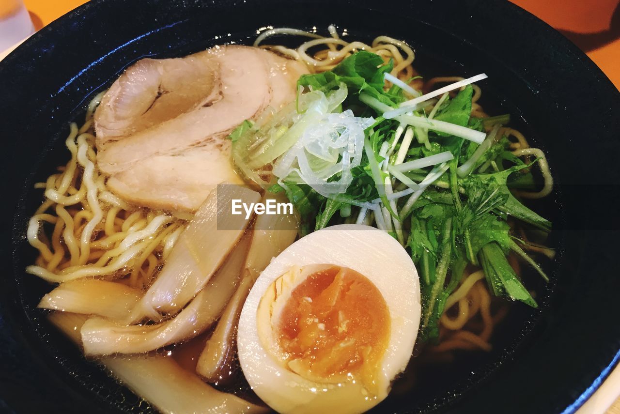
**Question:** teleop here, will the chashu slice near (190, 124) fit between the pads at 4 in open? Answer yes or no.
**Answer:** yes

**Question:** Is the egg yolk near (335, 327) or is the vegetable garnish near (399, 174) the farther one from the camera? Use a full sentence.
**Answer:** Seen from the camera, of the egg yolk near (335, 327) and the vegetable garnish near (399, 174) the further one is the vegetable garnish.

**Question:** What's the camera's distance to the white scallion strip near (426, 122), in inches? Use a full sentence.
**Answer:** From the viewpoint of this photo, the white scallion strip near (426, 122) is 6.7 in away.

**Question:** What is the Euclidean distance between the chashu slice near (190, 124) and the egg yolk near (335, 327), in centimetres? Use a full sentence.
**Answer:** Taking depth into account, the chashu slice near (190, 124) and the egg yolk near (335, 327) are 9.1 cm apart.

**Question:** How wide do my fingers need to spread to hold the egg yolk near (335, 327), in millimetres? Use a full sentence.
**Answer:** A grasp on the egg yolk near (335, 327) requires a jaw opening of about 31 mm.

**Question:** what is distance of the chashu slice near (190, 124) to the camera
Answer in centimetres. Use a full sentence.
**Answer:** The distance from the camera to the chashu slice near (190, 124) is 18.6 cm.

